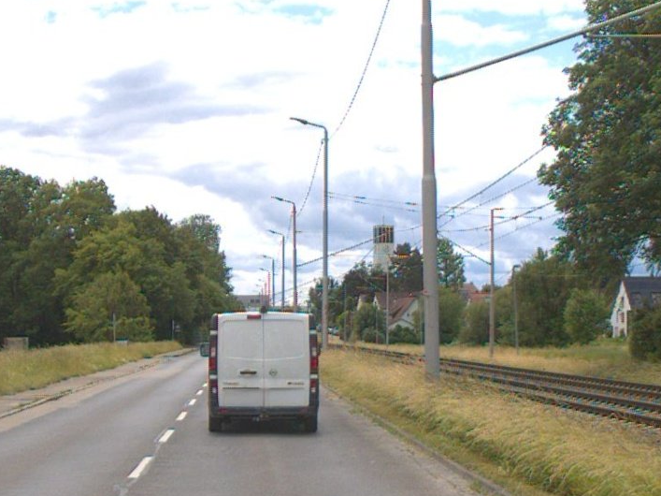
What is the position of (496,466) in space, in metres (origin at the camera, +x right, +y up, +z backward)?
(1.85, -2.32, -16.76)

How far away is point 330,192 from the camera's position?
56.5 metres

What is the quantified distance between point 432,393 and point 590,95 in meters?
45.8

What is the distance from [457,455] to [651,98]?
45276 mm

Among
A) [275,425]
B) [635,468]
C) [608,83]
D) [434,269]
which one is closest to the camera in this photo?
[635,468]

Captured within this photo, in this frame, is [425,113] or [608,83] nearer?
[425,113]

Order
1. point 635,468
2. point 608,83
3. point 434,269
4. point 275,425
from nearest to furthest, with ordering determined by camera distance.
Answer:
point 635,468
point 434,269
point 275,425
point 608,83

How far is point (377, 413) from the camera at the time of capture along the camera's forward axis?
28.9m

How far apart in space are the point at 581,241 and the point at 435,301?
4290 centimetres

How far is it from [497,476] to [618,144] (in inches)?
1916

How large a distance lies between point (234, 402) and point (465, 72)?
6.18m

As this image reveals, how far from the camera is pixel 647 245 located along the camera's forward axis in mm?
63836

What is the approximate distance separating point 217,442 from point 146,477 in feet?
19.0

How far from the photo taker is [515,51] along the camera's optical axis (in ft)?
79.2

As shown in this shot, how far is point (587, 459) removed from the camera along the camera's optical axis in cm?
1293

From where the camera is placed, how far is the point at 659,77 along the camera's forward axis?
59.7 metres

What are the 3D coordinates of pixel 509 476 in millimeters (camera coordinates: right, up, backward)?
(1814, -2219, -15332)

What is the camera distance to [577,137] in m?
69.1

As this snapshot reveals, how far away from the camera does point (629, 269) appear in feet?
250

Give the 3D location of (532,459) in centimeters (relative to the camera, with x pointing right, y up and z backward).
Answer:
(210, -211, -1573)

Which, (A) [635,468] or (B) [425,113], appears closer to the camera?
(A) [635,468]

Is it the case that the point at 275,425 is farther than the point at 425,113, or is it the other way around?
the point at 275,425

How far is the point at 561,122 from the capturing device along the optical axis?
6642 centimetres
